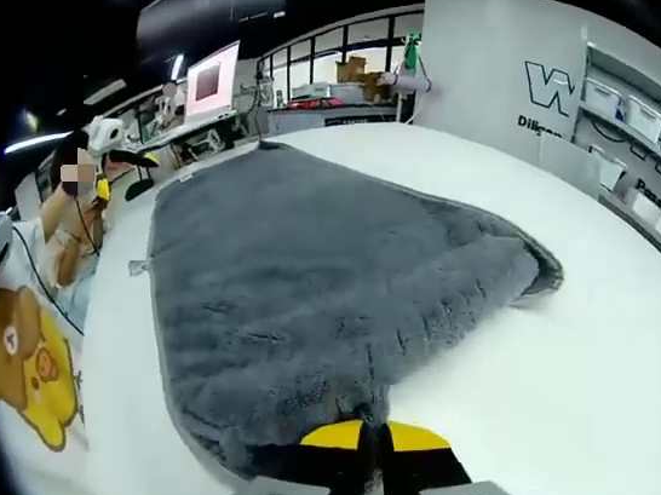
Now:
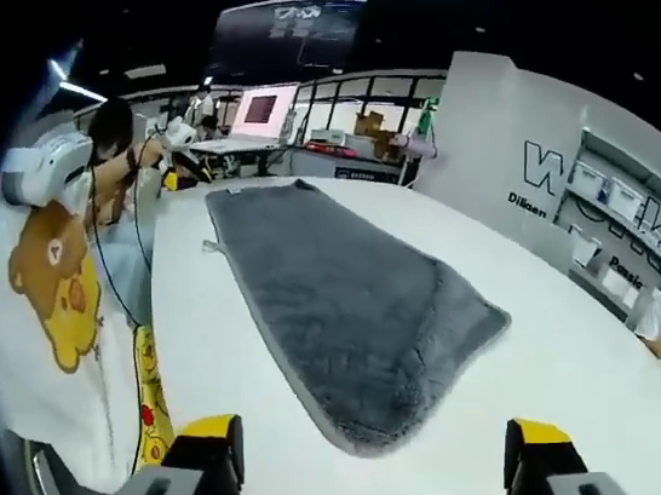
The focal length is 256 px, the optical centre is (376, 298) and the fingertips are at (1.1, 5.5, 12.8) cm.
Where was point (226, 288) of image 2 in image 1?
[144, 322]
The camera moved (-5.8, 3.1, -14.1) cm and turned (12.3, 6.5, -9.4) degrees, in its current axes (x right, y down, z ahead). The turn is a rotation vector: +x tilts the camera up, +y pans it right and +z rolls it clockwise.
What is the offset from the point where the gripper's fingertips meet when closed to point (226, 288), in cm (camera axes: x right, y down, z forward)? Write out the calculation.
Same point in image 1: (144, 322)
Lens distortion: too large to triangulate
Depth ≈ 26.9 cm
Right of the camera ≈ -17.9 cm
Down from the camera ≈ -1.2 cm
From the fingertips = (right, down, depth) − fingertips = (-17.9, -1.2, 26.9) − (1.1, 5.5, 12.8) = (-19.0, -6.7, 14.1) cm
Would closing now pinch that exact spot? no
